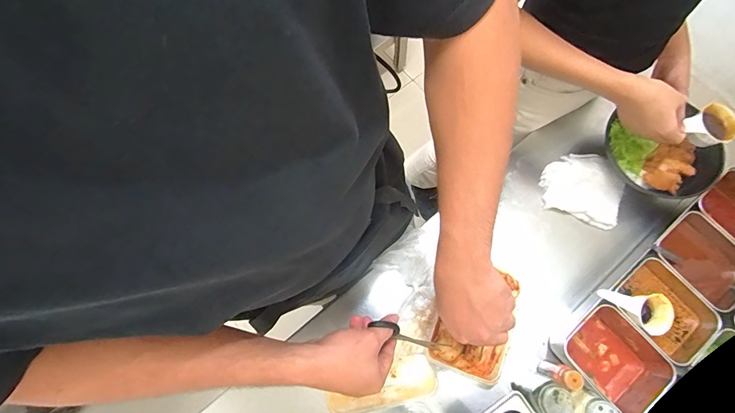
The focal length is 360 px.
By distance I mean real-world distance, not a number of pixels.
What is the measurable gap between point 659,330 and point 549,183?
10.47 inches

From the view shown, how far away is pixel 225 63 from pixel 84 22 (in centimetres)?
5.4

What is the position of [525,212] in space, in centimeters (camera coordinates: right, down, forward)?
(27.2, 1.0, 61.4)

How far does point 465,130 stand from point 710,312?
0.495 m

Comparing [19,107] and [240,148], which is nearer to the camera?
[19,107]

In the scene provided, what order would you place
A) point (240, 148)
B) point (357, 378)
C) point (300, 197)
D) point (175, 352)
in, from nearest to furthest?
point (240, 148)
point (300, 197)
point (175, 352)
point (357, 378)

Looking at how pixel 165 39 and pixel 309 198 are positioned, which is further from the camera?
pixel 309 198

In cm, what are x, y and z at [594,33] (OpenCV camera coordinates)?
(30.0, -22.9, 47.2)

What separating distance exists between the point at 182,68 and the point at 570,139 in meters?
0.703

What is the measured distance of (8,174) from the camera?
0.504 ft

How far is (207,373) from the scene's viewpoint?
33.2 centimetres

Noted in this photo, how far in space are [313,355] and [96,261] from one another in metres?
0.222

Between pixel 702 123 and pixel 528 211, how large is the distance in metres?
0.256

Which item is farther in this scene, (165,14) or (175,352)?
(175,352)

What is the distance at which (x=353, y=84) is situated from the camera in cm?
26.3

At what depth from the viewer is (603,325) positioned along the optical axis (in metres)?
0.548

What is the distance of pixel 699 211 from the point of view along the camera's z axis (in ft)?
1.750

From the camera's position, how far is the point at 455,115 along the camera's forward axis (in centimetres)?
29.9

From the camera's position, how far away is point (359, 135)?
299mm

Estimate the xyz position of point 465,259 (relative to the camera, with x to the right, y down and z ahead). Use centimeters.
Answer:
(9.4, 5.0, 34.3)

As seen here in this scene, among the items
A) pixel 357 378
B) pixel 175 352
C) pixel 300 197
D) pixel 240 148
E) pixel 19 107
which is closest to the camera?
pixel 19 107

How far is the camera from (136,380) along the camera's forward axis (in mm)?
314

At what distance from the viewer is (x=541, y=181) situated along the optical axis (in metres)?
0.628
